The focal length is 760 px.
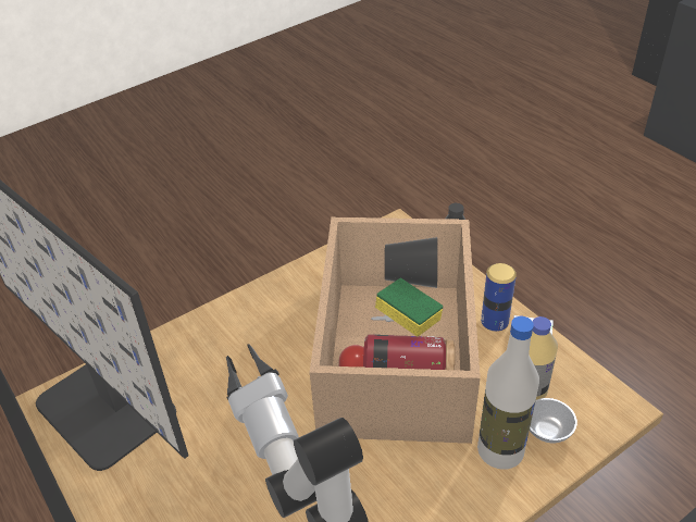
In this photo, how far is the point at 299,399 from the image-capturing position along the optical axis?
1.34 m

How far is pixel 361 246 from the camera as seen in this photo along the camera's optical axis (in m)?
1.47

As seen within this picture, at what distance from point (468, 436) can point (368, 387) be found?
201mm

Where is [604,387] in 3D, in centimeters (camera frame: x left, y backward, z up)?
(-45.1, -133.2, -22.3)

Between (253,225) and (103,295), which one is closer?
(103,295)

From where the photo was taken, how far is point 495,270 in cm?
137.0

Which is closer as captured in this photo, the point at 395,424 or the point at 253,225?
the point at 395,424

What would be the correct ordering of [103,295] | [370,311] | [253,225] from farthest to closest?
1. [253,225]
2. [370,311]
3. [103,295]

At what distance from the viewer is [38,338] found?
2550 mm

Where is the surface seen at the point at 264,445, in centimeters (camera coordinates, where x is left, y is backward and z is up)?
(12.4, -112.4, -27.4)

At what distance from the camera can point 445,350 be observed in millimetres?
1251

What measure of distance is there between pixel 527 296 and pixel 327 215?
84.8cm

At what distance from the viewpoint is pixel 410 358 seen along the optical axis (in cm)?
124.5

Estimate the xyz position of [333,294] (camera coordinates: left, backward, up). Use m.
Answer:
(0.027, -1.372, -0.060)

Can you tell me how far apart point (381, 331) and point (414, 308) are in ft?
0.59

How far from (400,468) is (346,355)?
8.54 inches

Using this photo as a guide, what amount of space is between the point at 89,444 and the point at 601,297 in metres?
1.87

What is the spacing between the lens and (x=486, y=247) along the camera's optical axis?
281.1 cm

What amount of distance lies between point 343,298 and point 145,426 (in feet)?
1.49

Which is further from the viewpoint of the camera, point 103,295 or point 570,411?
point 570,411

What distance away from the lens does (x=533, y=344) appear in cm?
123.7

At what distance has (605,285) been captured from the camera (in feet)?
8.66

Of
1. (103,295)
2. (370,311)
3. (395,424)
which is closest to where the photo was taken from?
(103,295)
